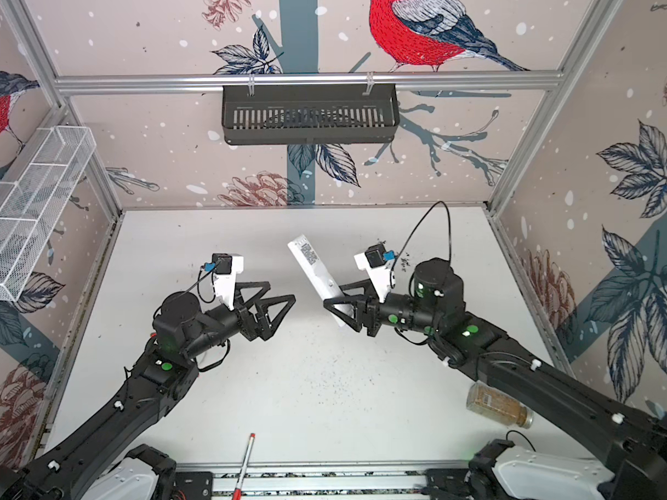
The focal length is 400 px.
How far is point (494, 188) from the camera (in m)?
1.24
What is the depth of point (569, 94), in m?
0.96
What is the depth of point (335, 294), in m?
0.73
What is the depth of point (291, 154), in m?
1.16
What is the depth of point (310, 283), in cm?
72.7
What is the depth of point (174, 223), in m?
1.23
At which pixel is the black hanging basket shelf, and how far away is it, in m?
(252, 115), 0.977 m
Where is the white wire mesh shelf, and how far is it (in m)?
(42, 179), 0.883 m
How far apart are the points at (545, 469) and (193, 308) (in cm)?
54.8
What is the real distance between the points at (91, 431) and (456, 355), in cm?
49.7
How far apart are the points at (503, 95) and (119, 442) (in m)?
1.12
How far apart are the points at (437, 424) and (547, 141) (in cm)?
76.7
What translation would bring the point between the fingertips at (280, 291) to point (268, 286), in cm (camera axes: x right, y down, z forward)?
-2.4, -0.3, 4.4
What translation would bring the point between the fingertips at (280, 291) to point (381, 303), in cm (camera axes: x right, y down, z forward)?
17.2, 1.4, -6.0
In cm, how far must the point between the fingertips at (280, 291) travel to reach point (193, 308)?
19.2
